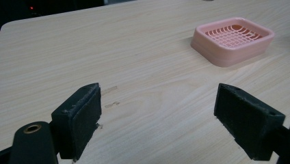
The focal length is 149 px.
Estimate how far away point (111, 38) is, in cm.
29.9
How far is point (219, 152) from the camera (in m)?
0.152
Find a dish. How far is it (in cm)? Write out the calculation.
Location: (233, 41)
Endpoints: (196, 50), (272, 31)
Span in the image = sqrt((272 - 196)^2 + (50 - 31)^2) = 78 px
Physical span ≈ 13.2 cm
Distance from the camera = focal length * physical span / span in the image = 149 * 13.2 / 78 = 25.2 cm
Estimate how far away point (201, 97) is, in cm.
20.0
